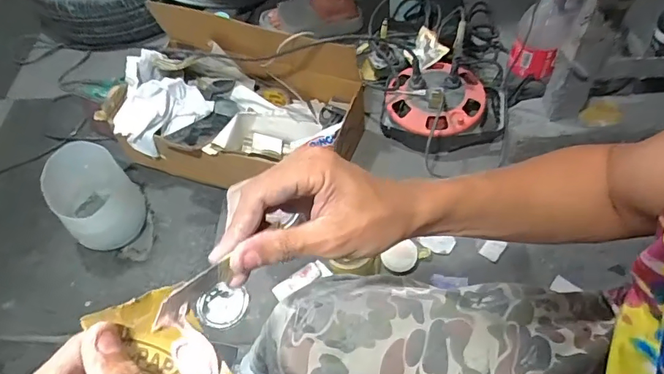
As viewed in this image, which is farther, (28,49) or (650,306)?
(28,49)

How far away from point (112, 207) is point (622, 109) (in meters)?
0.97

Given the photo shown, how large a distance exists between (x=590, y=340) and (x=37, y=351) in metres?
0.88

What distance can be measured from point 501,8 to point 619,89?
40.1 cm

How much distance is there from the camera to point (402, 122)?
0.95 meters

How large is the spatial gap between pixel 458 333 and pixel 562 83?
1.954 ft

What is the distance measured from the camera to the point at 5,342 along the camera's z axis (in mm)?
856

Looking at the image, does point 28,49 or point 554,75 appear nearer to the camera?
point 554,75

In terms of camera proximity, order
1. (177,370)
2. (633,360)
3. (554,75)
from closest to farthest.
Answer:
(177,370) < (633,360) < (554,75)

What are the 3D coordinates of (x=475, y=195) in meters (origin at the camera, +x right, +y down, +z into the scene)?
(0.107, 0.007, 0.348)

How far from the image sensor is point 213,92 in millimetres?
1022

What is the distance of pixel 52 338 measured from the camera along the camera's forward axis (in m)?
0.85

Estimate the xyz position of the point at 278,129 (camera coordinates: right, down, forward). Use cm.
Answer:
(-10.5, -11.4, 91.7)

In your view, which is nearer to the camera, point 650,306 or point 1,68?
point 650,306

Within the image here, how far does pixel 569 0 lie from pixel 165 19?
0.77m

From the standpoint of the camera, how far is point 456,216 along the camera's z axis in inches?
13.83

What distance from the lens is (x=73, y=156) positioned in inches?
35.12

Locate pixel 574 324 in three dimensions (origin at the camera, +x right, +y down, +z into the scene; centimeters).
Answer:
(22.3, 12.6, 42.6)

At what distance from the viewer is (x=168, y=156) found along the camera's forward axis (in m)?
0.95

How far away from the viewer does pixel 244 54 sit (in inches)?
38.94

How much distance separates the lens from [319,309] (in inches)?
15.19

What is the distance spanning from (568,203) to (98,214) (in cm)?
78.4

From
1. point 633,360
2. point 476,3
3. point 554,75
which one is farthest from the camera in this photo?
point 476,3
